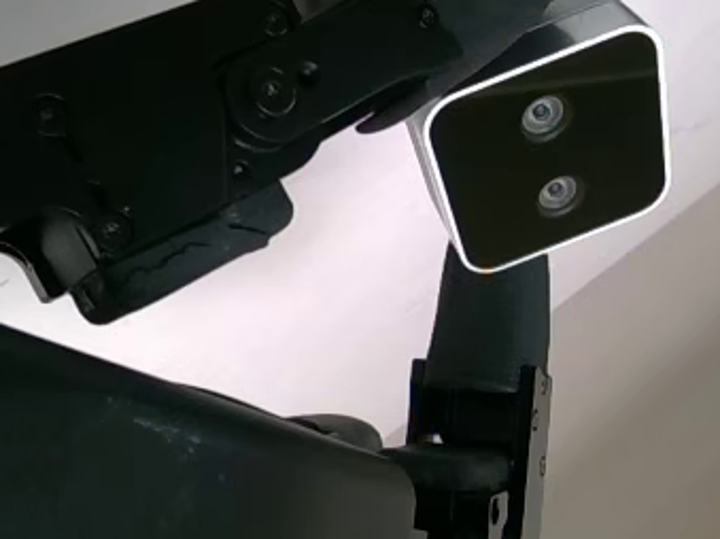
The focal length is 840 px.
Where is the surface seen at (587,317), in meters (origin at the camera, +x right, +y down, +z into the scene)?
(0.211, 0.044, 0.780)

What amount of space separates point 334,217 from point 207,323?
73 mm

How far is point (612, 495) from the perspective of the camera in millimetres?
744

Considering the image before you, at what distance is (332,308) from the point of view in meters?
0.446

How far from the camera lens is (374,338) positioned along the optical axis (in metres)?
0.523

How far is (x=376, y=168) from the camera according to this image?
1.197 feet

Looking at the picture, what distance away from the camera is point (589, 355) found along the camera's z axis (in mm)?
773

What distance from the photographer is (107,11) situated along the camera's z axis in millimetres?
211

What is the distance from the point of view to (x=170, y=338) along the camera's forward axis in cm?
36.0

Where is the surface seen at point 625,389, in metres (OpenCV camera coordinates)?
(0.244, 0.110, 0.769)

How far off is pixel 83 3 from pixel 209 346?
0.683ft

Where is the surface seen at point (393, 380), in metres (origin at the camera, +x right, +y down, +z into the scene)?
(0.025, 0.082, 0.619)

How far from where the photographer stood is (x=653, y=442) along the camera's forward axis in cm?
75.8

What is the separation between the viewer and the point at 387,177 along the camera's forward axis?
1.239 feet
